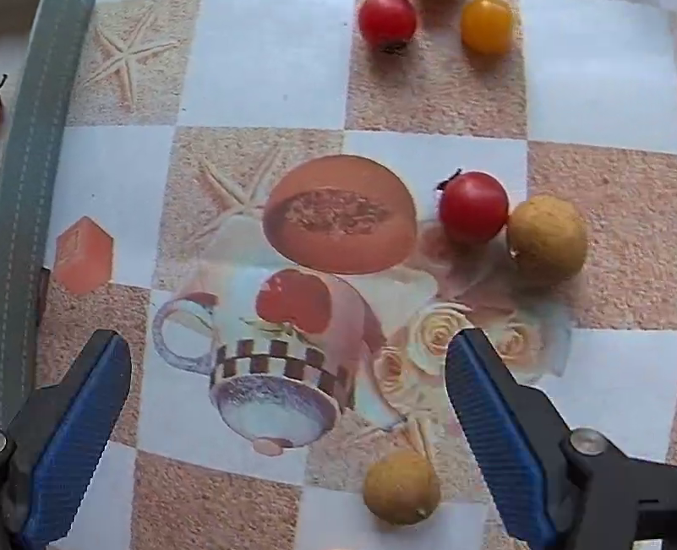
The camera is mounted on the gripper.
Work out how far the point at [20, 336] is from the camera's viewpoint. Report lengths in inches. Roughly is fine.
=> 7 inches
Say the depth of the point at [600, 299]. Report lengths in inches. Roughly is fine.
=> 6 inches
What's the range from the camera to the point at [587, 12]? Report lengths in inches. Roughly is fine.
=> 7 inches
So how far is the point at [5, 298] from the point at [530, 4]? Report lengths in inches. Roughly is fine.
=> 9 inches
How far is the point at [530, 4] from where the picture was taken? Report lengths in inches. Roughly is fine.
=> 7 inches
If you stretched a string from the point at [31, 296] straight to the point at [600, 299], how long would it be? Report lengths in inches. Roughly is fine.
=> 9 inches
